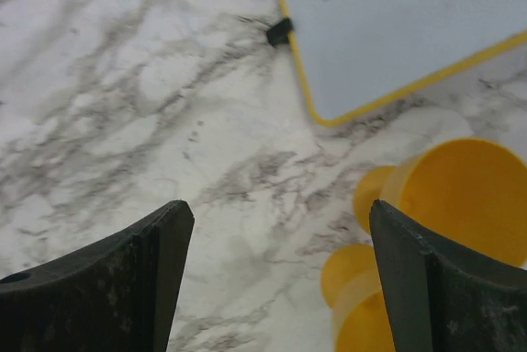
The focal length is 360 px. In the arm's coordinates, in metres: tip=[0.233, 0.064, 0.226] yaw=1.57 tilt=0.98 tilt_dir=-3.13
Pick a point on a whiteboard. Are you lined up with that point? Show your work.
Whiteboard: pixel (385, 14)
Where the gripper would land if it went straight down: (295, 207)
Offset right in the picture ≈ 0.072 m
Offset up in the picture ≈ 0.141 m
Picture right, in the arm's axes = (cos(yaw), sin(yaw)) = (cos(1.57), sin(1.57)) = (0.001, 1.000)
Picture up, in the arm's axes = (-sin(yaw), cos(yaw)) = (-1.000, 0.001)
Move = offset right × picture right + offset up × picture up = 0.072 × (0.001, 1.000) + 0.141 × (-1.000, 0.001) = (-0.141, 0.072) m
Target = tip + move = (0.233, 0.064) + (-0.141, 0.072) = (0.092, 0.136) m
Distance to move = √((-0.141)² + 0.072²) = 0.158 m
Lined up (within 0.02 m)? 0.158 ≥ 0.02, so no
